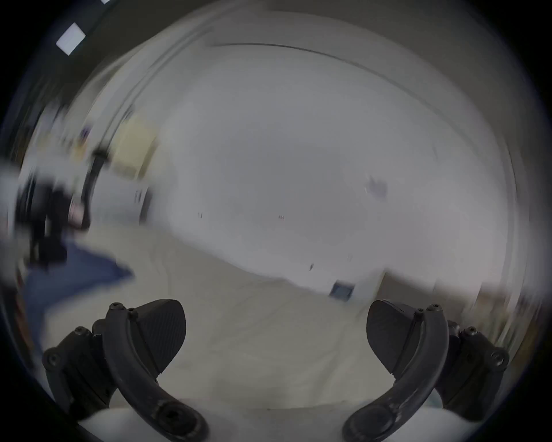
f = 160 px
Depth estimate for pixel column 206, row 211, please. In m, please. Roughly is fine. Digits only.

1.3

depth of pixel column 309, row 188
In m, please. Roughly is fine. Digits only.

1.2

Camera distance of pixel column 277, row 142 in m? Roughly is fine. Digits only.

1.3

